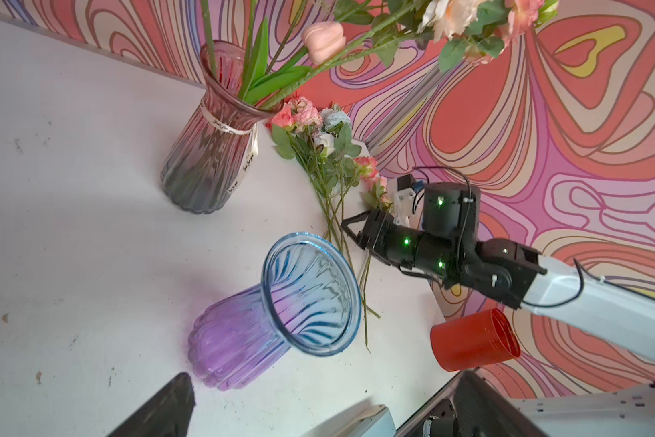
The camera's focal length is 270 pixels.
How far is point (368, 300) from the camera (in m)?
0.59
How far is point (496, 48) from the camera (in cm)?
34.2
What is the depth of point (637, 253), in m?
0.53
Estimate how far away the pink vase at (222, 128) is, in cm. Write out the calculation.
Real span: about 20.9 cm
Opposite edges: (195, 213), (242, 66)
Apparent span = sqrt((242 - 195)^2 + (213 - 66)^2) = 154 px
Distance = focal length * real span / apparent span = 270 * 20.9 / 154 = 36.6 cm
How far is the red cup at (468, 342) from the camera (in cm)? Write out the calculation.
Real span: about 18.2 cm
Opposite edges: (433, 352), (512, 330)
Apparent span = sqrt((512 - 433)^2 + (352 - 330)^2) = 82 px
Distance = focal length * real span / apparent span = 270 * 18.2 / 82 = 59.9 cm
